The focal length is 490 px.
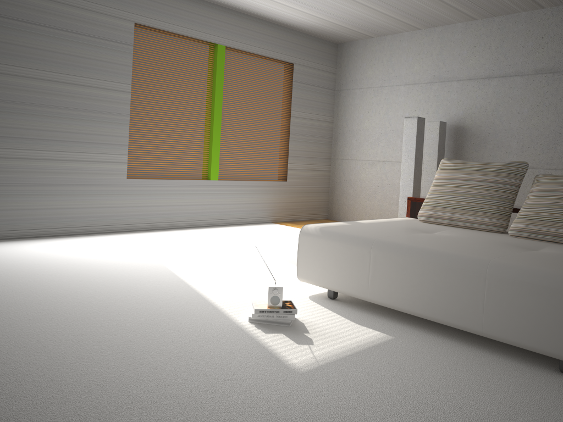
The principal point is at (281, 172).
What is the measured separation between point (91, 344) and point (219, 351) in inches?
25.9

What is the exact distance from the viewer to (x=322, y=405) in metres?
2.01

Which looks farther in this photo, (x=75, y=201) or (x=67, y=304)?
(x=75, y=201)

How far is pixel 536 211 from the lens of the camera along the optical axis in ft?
12.0

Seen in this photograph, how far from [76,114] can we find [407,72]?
4.89m

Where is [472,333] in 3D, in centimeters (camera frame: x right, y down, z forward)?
(119, 100, 302)

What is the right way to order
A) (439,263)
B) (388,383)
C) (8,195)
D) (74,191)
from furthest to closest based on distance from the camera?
(74,191)
(8,195)
(439,263)
(388,383)

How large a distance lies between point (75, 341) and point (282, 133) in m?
5.73

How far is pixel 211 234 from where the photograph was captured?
624 centimetres

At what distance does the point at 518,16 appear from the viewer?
21.2 ft

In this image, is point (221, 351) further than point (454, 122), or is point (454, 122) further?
point (454, 122)

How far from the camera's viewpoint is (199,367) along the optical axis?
2.30m

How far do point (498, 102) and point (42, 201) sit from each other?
19.2 feet

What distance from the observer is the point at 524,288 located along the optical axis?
2.54 metres

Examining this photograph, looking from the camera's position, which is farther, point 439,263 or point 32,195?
point 32,195

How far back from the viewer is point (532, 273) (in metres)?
2.54

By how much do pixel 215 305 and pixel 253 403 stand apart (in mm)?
1323

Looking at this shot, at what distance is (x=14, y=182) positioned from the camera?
515cm

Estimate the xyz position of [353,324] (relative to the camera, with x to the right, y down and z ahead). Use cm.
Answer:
(45, 96, 306)

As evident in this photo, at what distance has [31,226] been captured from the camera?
5.29m

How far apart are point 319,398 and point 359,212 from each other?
20.6ft

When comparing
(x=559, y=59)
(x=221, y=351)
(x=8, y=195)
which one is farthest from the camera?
(x=559, y=59)

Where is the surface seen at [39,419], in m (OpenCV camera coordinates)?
(-0.89, 0.91, 1.79)
